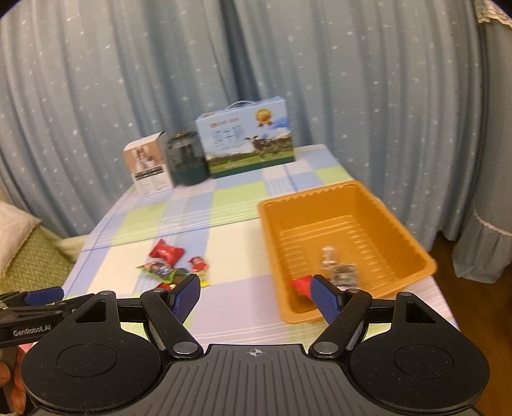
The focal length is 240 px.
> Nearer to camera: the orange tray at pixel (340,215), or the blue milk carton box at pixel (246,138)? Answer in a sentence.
That would be the orange tray.
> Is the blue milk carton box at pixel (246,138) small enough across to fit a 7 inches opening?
no
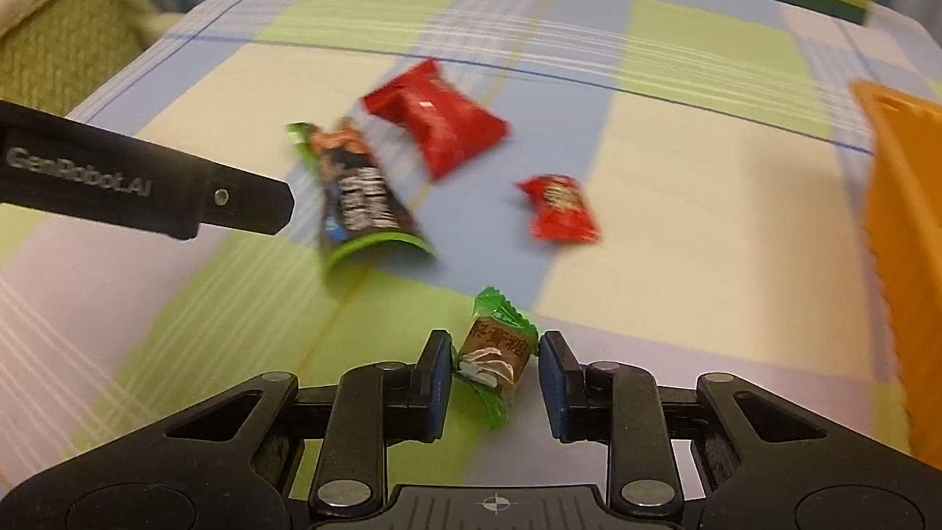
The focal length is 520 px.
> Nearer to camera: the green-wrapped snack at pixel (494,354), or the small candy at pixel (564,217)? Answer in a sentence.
That would be the green-wrapped snack.
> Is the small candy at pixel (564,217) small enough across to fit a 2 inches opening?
yes
